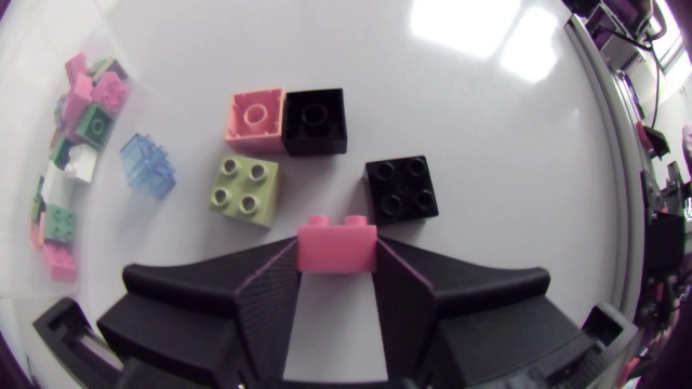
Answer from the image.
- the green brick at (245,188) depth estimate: 4.5 inches
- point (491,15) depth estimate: 7.5 inches
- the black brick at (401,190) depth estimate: 4.5 inches
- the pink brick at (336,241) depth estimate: 3.7 inches
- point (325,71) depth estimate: 6.3 inches
